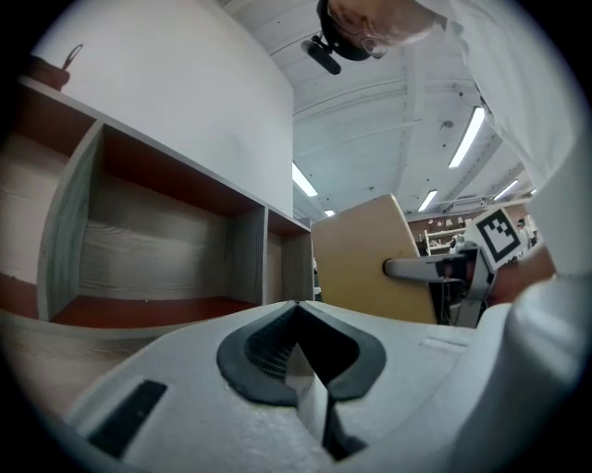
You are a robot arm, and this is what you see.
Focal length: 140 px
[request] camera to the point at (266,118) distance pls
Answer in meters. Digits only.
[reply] 0.58
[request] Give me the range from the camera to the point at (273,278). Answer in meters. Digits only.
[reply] 0.50
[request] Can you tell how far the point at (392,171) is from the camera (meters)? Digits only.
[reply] 2.38
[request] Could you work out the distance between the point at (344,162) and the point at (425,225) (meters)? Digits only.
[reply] 4.27
